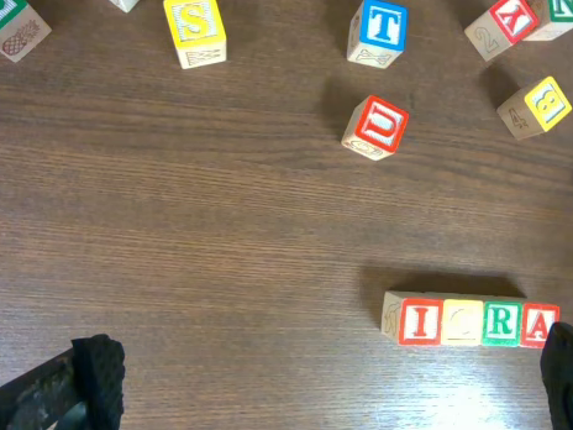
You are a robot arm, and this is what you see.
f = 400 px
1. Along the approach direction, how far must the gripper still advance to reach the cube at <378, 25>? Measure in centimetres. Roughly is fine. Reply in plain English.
22 cm along the approach axis.
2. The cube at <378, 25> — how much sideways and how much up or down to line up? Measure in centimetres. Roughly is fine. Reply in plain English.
Approximately 4 cm to the right and 7 cm up.
